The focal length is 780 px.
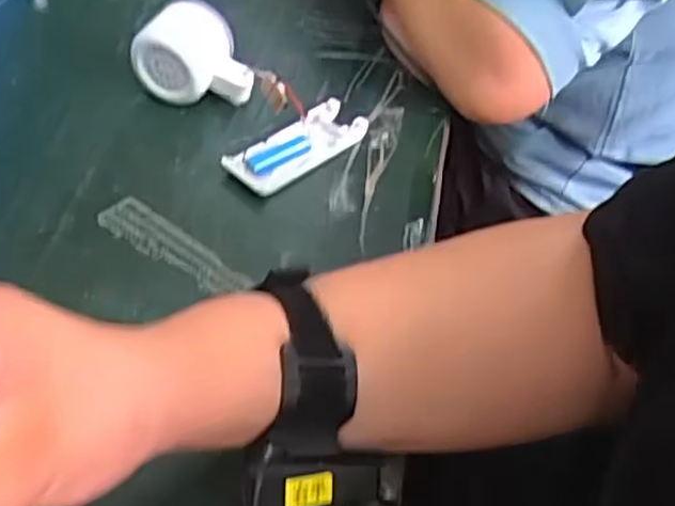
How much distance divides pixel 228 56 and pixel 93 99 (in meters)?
0.124

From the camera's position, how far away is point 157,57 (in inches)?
22.46

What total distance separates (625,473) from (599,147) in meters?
0.470

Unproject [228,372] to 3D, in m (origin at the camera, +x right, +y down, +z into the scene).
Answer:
(-0.043, 0.047, 0.308)

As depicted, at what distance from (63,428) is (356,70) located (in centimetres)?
45.8

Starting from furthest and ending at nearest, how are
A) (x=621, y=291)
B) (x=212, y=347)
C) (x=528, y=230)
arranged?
1. (x=528, y=230)
2. (x=621, y=291)
3. (x=212, y=347)

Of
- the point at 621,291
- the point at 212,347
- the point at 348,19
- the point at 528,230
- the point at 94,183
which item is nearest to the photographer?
the point at 212,347

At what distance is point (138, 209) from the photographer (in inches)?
20.23

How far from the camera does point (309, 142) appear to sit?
556mm

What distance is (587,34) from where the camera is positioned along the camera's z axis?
55.1cm

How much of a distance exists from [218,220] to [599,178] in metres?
0.415

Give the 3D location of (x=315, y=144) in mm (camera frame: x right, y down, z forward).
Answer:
(-15, -76, 559)

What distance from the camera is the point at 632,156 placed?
0.727m

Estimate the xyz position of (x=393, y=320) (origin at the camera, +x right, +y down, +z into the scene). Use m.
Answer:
(0.027, 0.033, 0.366)

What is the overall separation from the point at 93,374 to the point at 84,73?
43.1 cm

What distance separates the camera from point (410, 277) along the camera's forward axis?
0.388m

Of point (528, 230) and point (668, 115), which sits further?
point (668, 115)

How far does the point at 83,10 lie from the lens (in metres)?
0.702

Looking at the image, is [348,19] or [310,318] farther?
[348,19]

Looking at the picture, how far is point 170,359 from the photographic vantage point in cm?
29.8

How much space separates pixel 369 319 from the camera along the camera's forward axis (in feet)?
1.193

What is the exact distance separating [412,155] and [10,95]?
0.995 feet

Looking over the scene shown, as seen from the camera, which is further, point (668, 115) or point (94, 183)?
point (668, 115)
